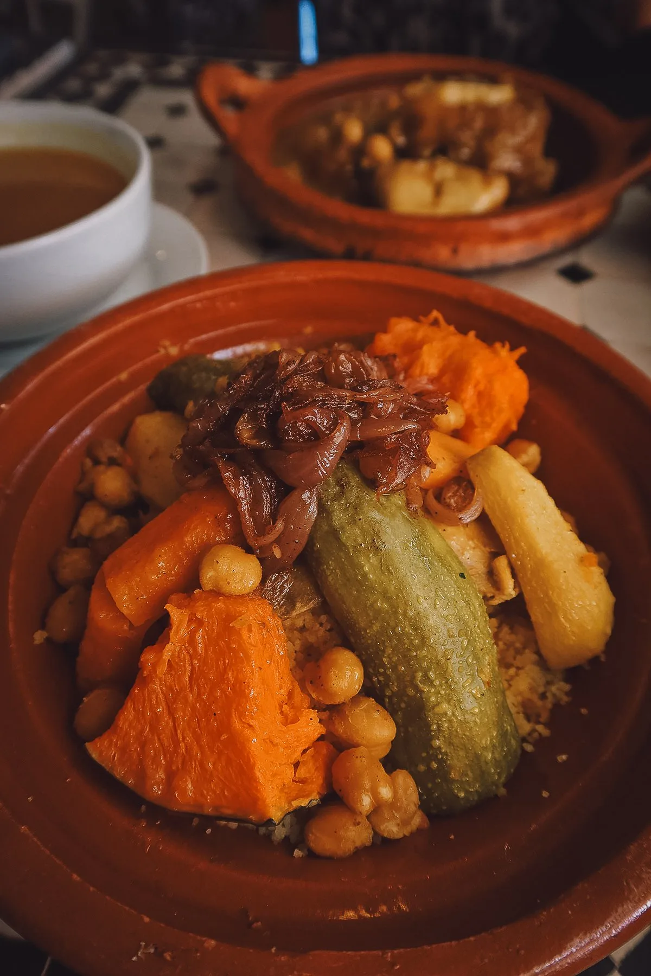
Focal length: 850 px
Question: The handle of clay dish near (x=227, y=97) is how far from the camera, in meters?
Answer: Roughly 0.469 m from the viewpoint.

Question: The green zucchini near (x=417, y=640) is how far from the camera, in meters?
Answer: Roughly 0.234 m from the viewpoint.

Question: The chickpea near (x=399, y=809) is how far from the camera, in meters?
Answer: Roughly 0.226 m from the viewpoint.

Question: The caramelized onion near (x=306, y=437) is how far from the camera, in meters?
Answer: Roughly 0.237 m from the viewpoint.

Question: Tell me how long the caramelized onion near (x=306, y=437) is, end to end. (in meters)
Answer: Somewhere around 0.078 m.

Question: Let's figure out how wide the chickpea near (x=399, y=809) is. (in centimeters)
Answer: I'd estimate 1.4 cm.

